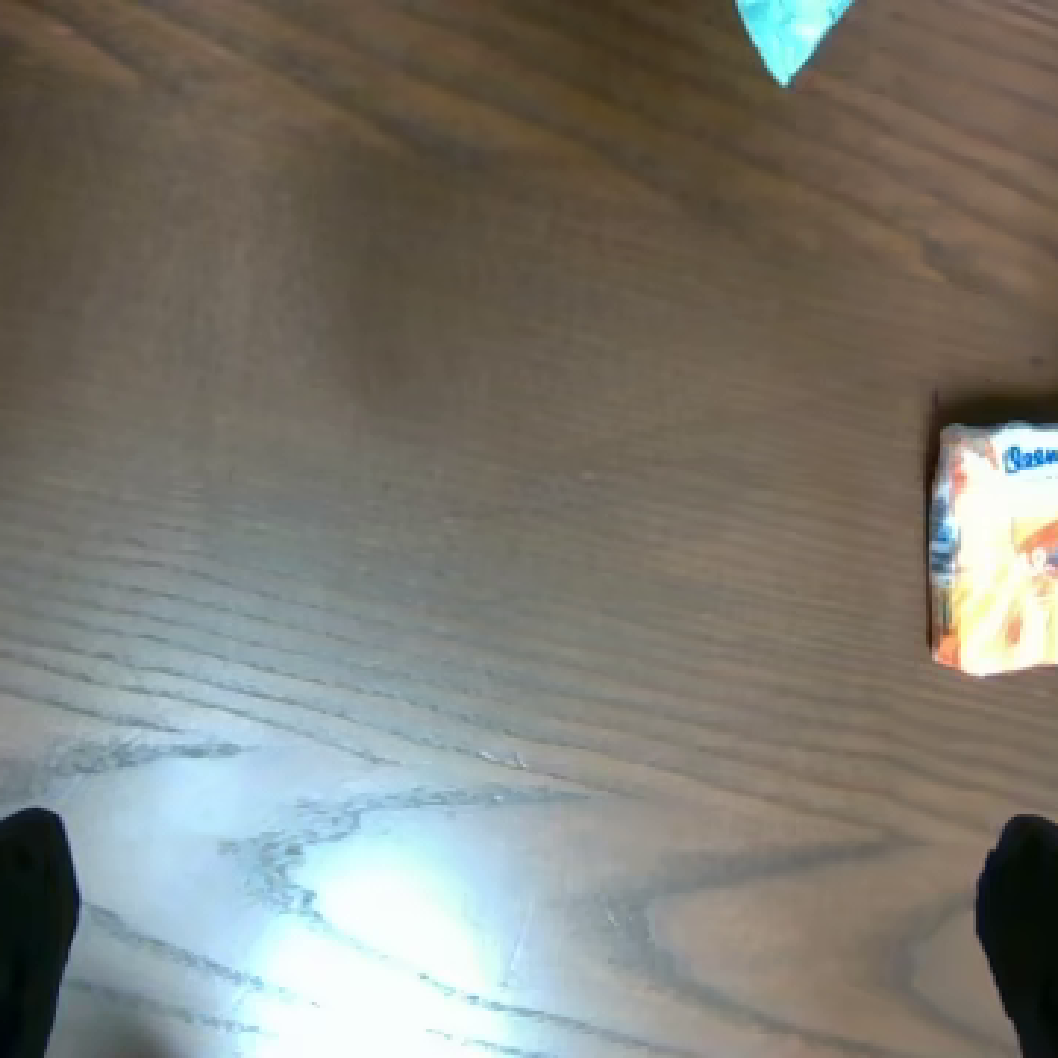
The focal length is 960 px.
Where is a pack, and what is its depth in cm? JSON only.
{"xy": [1021, 545], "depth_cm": 29.5}
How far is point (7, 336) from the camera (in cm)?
26.3
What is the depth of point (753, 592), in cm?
30.5
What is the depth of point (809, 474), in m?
0.305
